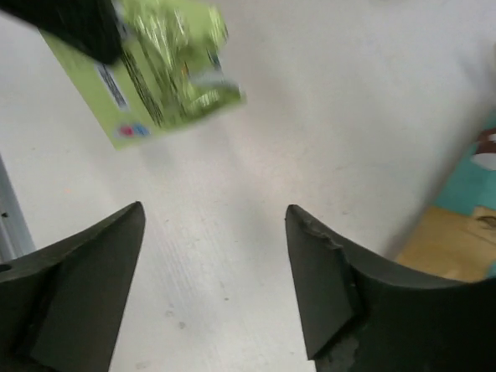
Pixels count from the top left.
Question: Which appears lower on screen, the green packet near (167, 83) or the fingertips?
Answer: the fingertips

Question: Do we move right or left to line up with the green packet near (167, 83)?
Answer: left

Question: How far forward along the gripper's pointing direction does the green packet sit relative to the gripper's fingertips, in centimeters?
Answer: roughly 6.0 centimetres

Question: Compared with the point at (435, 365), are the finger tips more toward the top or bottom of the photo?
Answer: top

